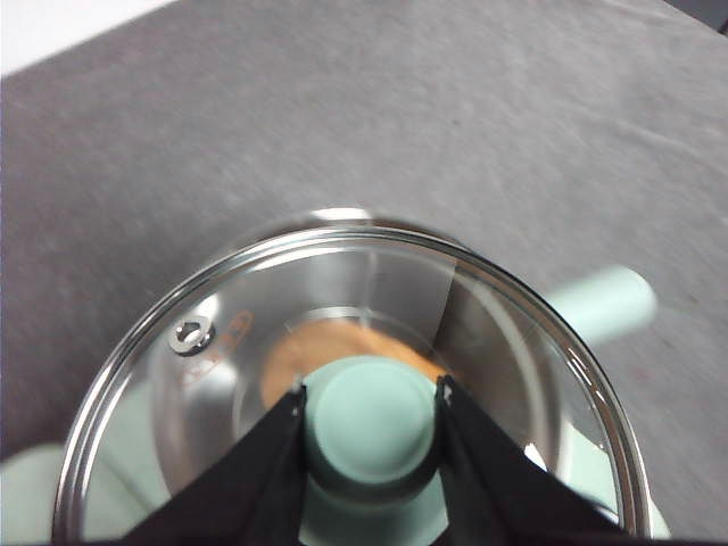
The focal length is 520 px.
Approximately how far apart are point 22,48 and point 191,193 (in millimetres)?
199

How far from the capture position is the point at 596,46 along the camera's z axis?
568 mm

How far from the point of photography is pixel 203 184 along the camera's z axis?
404 millimetres

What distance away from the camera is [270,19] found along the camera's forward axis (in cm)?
51.5

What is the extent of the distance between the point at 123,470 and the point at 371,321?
89mm

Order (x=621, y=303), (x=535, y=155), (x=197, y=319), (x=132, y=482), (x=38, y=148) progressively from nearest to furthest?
(x=132, y=482) < (x=197, y=319) < (x=621, y=303) < (x=38, y=148) < (x=535, y=155)

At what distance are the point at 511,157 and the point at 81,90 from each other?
0.373 metres

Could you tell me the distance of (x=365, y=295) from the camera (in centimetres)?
18.5

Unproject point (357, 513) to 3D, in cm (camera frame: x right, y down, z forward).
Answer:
(-0.3, 4.9, 10.6)

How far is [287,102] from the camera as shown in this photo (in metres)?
0.461

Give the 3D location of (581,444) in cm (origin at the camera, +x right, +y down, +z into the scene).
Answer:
(7.3, 6.0, 18.1)

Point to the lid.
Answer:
(352, 375)

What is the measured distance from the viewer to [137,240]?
1.218 feet

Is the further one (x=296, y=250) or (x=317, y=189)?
(x=317, y=189)

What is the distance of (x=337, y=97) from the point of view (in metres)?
0.474

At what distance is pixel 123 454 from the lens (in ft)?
0.484

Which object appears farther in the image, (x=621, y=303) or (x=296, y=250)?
(x=621, y=303)

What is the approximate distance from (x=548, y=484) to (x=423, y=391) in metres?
0.036
